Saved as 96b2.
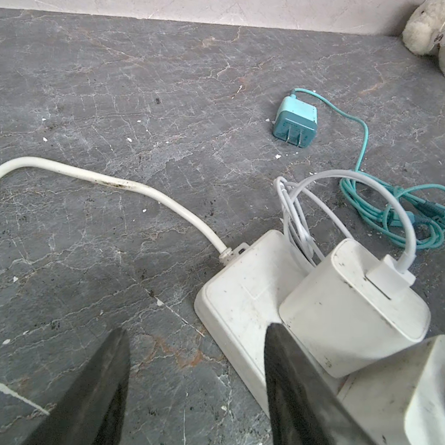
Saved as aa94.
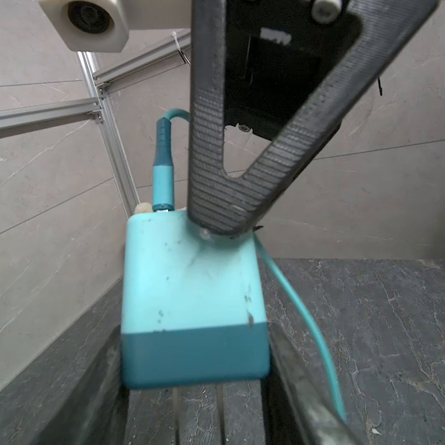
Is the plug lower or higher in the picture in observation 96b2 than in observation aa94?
Higher.
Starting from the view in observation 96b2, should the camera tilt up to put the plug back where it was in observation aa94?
Yes.
